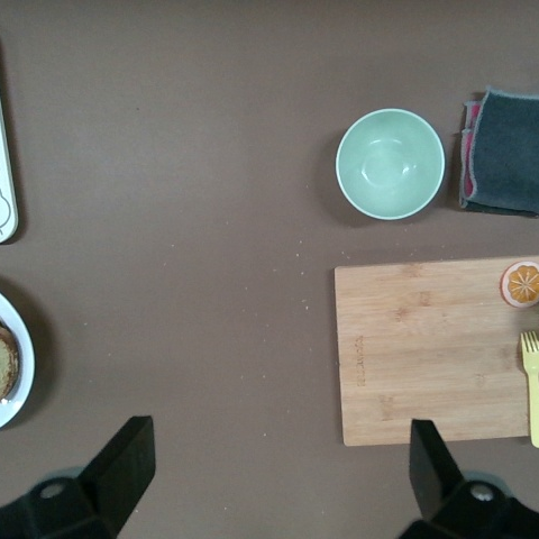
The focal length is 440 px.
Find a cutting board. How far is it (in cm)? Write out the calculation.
Pixel: (428, 330)
Edge pixels: (467, 261), (475, 438)
Span in the image = sqrt((475 - 467)**2 + (438 - 261)**2) = 177 px
Actual span ~ 23.5 cm
Distance = focal length * actual span / span in the image = 440 * 23.5 / 177 = 58.4 cm
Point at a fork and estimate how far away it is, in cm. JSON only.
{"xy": [532, 356], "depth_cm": 53.7}
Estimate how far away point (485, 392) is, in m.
0.556
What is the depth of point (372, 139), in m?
0.500
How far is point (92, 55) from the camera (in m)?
0.510
